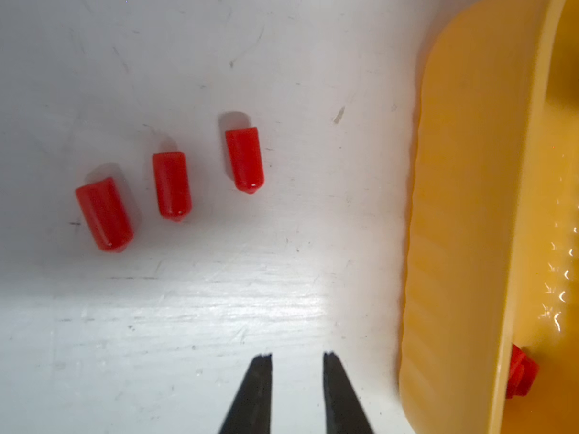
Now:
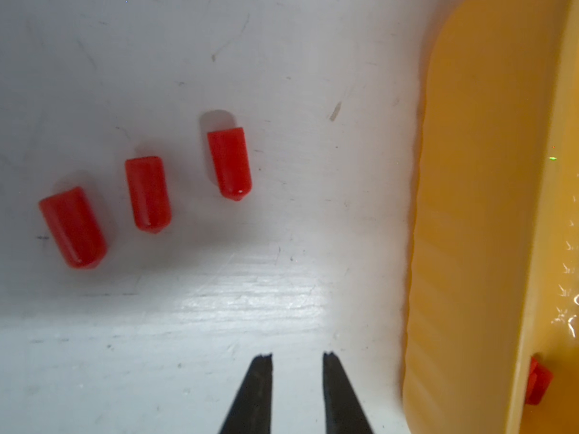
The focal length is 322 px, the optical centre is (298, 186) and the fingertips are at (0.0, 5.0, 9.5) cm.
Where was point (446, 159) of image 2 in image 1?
[439, 159]
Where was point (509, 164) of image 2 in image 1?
[494, 161]
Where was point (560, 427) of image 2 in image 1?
[547, 417]
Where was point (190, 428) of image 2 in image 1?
[201, 407]
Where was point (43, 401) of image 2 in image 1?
[68, 377]
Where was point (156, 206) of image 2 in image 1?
[178, 197]
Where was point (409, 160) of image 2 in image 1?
[406, 161]
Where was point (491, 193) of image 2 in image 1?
[479, 188]
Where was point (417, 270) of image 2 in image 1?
[413, 263]
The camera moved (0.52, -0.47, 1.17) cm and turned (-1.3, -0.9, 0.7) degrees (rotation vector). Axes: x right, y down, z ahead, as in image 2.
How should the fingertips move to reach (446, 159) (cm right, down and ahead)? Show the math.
Same point in image 1: (439, 159)
Lens distortion: small
With the camera's turn undone = (439, 159) rotated by (1.3, 0.9, -0.7) degrees = (445, 150)
Shift in y = 150 - 159 = -9 px, too small to triangulate
Depth by eye: about 12.3 cm
Right of the camera = (x - centre x) * depth / focal length = (446 - 298) * 12.3 / 322 = 5.7 cm
Down from the camera = (y - centre y) * depth / focal length = (159 - 186) * 12.3 / 322 = -1.0 cm
From the fingertips = (right, down, depth) - fingertips = (5.7, -1.0, 12.3) - (0.0, 5.0, 9.5) = (5.7, -6.0, 2.8) cm
Would closing now pinch that exact spot? no
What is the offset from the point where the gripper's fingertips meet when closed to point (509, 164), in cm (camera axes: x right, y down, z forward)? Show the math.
Same point in image 1: (494, 161)
Lens distortion: small
With the camera's turn undone = (494, 161) rotated by (1.3, 0.9, -0.7) degrees = (501, 151)
Shift in y = 151 - 164 = -13 px
Pixels from centre = 151 - 186 = -35 px
Depth = (focal length * move down - pixels from centre * move ahead) / shift = (322 * (-0.47) - (-35) * 1.17) / (-13) = (-151.34 - (-40.95)) / (-13) = -110.39 / (-13) = 8.5 cm
Right of the camera = (x - centre x) * depth / focal length = (509 - 298) * 8.5 / 322 = 5.6 cm
Down from the camera = (y - centre y) * depth / focal length = (164 - 186) * 8.5 / 322 = -0.6 cm
From the fingertips = (right, down, depth) - fingertips = (5.6, -0.6, 8.5) - (0.0, 5.0, 9.5) = (5.6, -5.6, -1.0) cm
Would closing now pinch that exact spot? no
